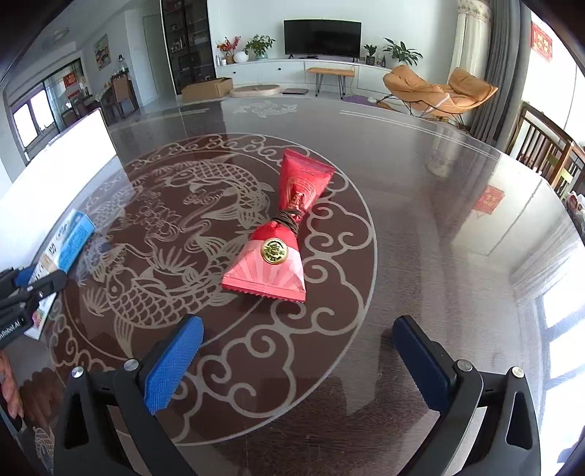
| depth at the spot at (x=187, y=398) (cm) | 8.5 |
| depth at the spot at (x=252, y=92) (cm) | 198.6 |
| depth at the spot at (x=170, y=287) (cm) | 12.3 |
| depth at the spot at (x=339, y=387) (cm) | 9.1 |
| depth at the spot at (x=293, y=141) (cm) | 22.8 |
